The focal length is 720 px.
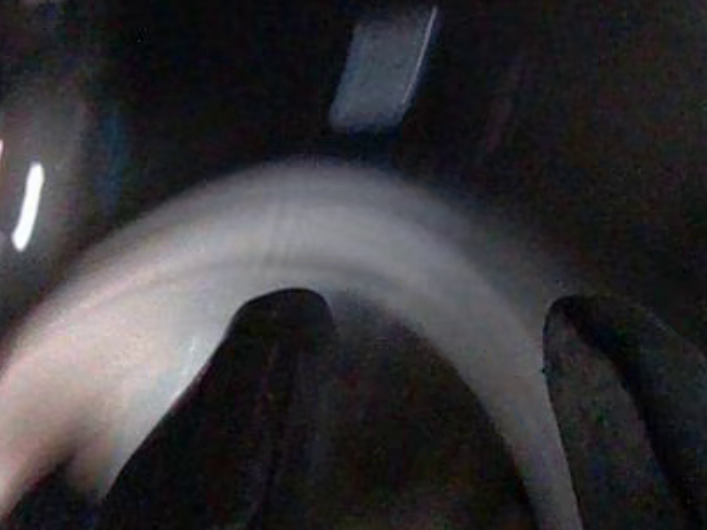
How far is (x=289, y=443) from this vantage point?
0.071 metres

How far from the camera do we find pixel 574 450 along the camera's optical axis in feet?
0.295

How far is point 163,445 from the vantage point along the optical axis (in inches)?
2.70

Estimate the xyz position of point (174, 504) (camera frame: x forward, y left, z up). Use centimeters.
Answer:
(6.3, 1.6, -2.1)

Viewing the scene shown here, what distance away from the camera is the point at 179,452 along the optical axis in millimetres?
68

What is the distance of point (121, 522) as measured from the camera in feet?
0.206

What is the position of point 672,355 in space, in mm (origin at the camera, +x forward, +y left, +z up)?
(74, -34, -10)

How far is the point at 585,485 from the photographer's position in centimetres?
8.7

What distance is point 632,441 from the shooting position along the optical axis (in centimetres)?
7.0

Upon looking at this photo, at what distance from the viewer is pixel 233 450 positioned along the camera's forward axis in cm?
6.7

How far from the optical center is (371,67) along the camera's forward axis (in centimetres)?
29.6
